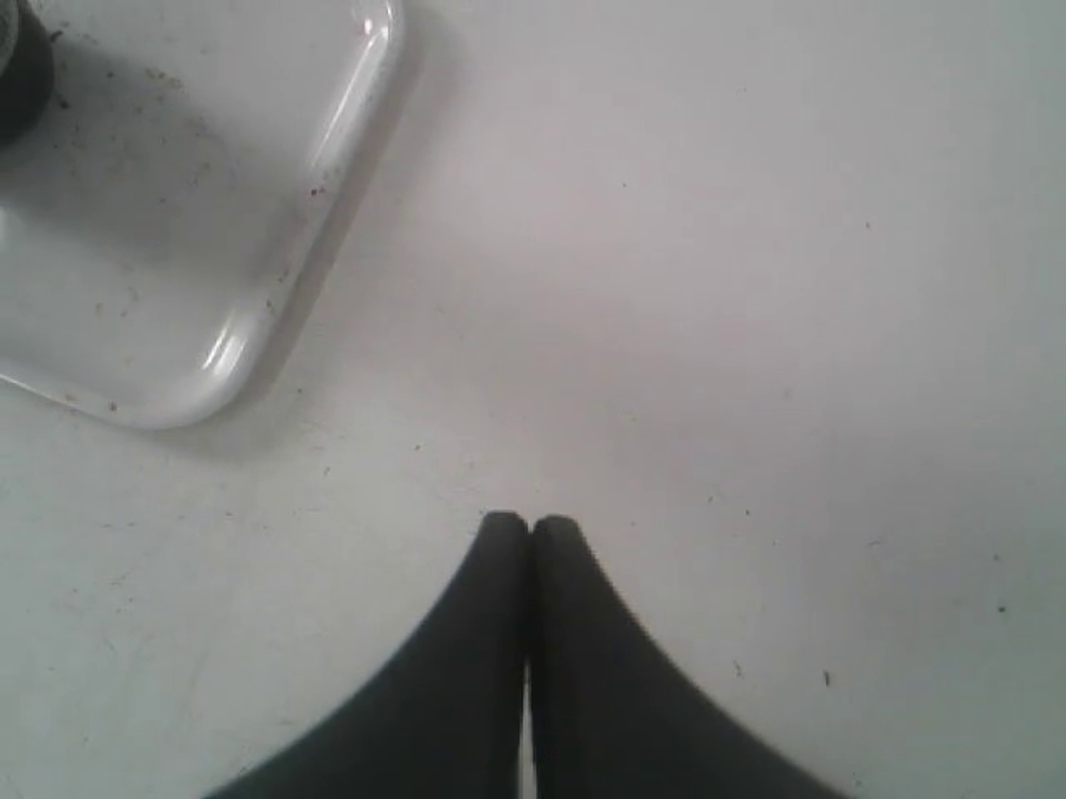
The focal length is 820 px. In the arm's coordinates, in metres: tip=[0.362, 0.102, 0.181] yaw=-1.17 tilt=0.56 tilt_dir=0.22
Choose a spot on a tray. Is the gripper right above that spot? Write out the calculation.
Tray: at (169, 195)
Spot straight below the gripper: (460, 550)
Error right in the image ≈ -0.108 m
Error up in the image ≈ 0.123 m
Image right, in the arm's axes = (cos(yaw), sin(yaw)) = (cos(-1.17), sin(-1.17)) = (0.390, -0.921)
Image up, in the arm's axes = (-sin(yaw), cos(yaw)) = (0.921, 0.390)
Move = error right × image right + error up × image up = -0.108 × (0.390, -0.921) + 0.123 × (0.921, 0.390) = (0.071, 0.147) m
New position = tip + move = (0.362, 0.102) + (0.071, 0.147) = (0.433, 0.249) m
Length of the move = √(0.071² + 0.147²) = 0.163 m
Lined up (within 0.02 m)? 0.163 ≥ 0.02, so no
